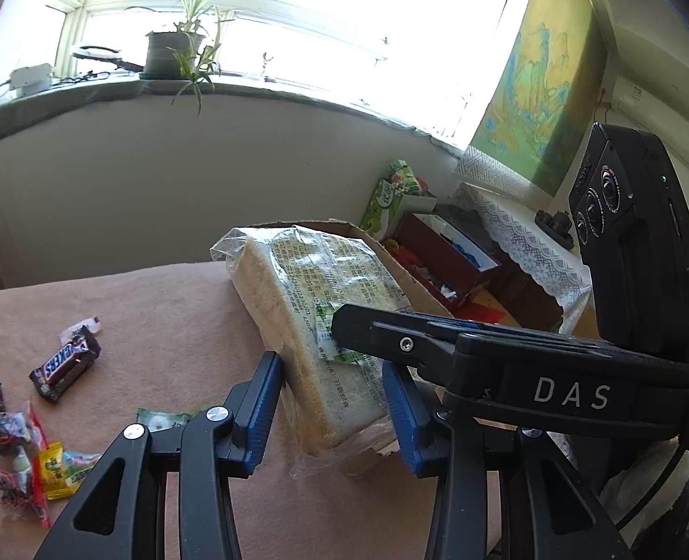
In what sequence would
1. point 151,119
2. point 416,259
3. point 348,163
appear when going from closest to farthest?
point 151,119, point 348,163, point 416,259

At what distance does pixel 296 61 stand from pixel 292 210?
91.4cm

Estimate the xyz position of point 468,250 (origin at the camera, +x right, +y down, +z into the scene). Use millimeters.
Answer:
(414, -99, 907)

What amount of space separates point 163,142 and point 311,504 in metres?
0.67

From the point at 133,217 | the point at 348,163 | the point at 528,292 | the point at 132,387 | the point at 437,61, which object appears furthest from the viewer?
the point at 437,61

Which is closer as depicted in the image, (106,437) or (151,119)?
(106,437)

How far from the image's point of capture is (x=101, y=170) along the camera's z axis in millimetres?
429

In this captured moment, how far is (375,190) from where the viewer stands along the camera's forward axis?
0.92 m

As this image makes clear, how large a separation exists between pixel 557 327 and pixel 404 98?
60.93 inches

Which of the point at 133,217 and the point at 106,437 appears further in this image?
the point at 133,217

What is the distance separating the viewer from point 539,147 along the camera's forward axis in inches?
47.83

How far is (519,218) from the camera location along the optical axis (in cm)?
97.4

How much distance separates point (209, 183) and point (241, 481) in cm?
64.3

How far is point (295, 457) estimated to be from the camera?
18.8 cm

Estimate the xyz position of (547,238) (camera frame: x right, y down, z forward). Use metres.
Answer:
(0.824, -0.169, 0.960)

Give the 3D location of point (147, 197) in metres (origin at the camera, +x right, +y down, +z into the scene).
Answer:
(-0.456, -0.194, 0.542)

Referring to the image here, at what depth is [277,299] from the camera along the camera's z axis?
11.7 cm

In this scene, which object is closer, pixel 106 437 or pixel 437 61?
pixel 106 437

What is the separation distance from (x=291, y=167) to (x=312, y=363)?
2.316ft

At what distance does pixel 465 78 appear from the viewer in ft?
5.16

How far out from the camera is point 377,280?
6.24 inches

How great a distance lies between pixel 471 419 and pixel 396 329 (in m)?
0.04

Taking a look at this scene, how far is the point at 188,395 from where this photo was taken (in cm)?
19.8
